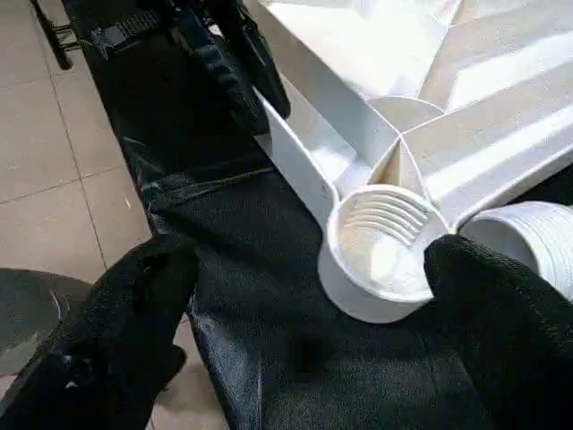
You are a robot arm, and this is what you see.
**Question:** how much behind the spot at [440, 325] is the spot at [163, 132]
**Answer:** Depth-wise, the spot at [163, 132] exceeds the spot at [440, 325] by 7.1 cm.

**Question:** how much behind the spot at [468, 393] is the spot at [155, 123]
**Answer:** Depth-wise, the spot at [155, 123] exceeds the spot at [468, 393] by 9.8 cm.

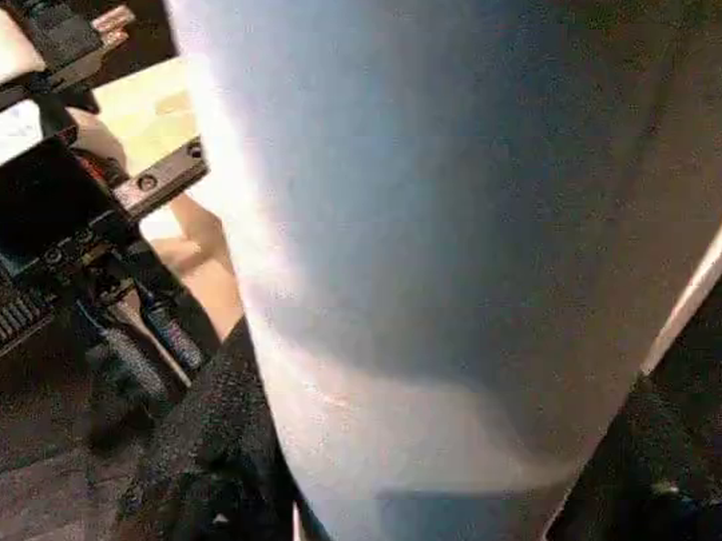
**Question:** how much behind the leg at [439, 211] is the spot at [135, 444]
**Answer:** Depth-wise, the spot at [135, 444] exceeds the leg at [439, 211] by 17.6 cm.

